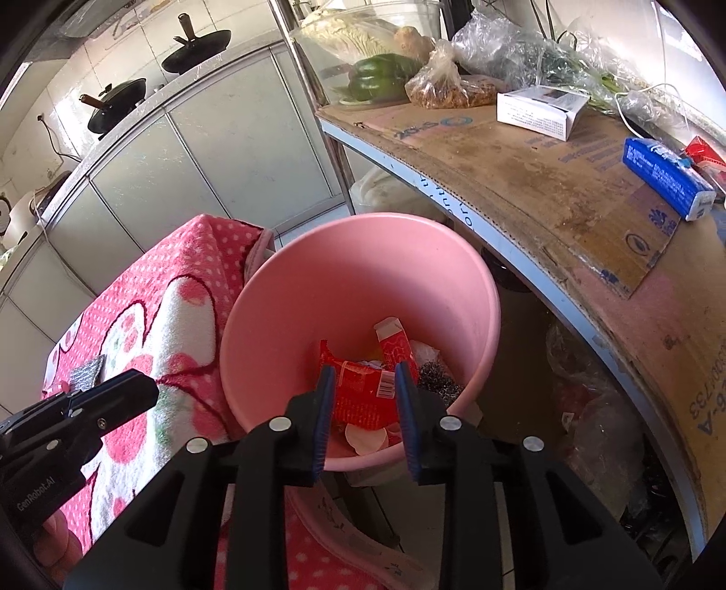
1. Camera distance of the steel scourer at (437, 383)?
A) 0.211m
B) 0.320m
B
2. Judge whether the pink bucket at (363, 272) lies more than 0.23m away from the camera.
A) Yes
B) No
A
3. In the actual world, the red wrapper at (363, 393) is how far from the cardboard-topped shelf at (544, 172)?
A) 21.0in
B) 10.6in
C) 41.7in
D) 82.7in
B
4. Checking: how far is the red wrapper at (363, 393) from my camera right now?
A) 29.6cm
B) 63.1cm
A
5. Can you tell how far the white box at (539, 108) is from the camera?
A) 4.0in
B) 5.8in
B
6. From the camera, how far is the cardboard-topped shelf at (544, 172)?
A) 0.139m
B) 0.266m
A
